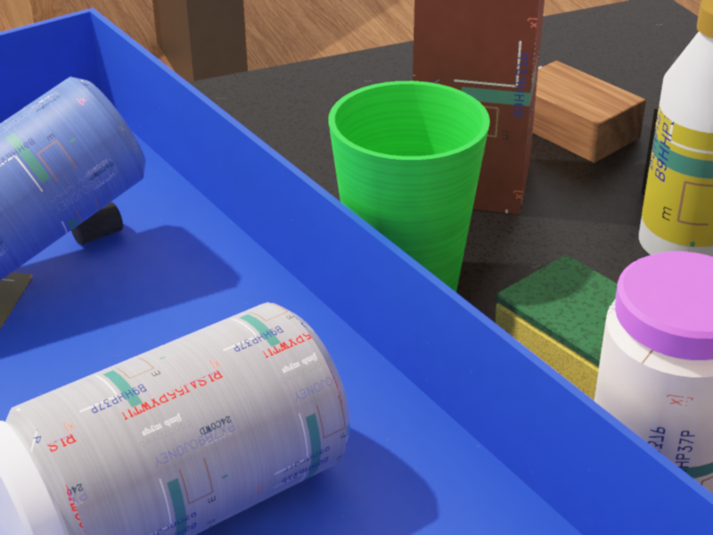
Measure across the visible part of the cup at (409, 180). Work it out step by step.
True size ≈ 7.4 cm
Opposite edges: (335, 166), (474, 193)
Size in the image = √((474 − 335)² + (193 − 166)²) = 142 px
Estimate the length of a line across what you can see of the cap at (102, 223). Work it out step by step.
True size ≈ 3.0 cm
Opposite edges: (76, 242), (119, 213)
Size in the image = √((119 − 76)² + (242 − 213)²) = 52 px
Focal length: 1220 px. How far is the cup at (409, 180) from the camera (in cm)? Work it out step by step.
Distance = focal length × true size / size in the image = 1220 × 7.4 / 142 = 63.6 cm
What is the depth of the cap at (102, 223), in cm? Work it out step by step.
Distance = focal length × true size / size in the image = 1220 × 3.0 / 52 = 70.4 cm
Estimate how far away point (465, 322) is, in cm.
56.5
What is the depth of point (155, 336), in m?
0.66
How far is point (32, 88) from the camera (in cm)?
83.3
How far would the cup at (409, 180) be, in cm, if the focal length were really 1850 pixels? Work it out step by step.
Distance = focal length × true size / size in the image = 1850 × 7.4 / 142 = 96.4 cm
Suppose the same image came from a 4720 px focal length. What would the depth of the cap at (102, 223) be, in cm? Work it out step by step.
Distance = focal length × true size / size in the image = 4720 × 3.0 / 52 = 272.3 cm
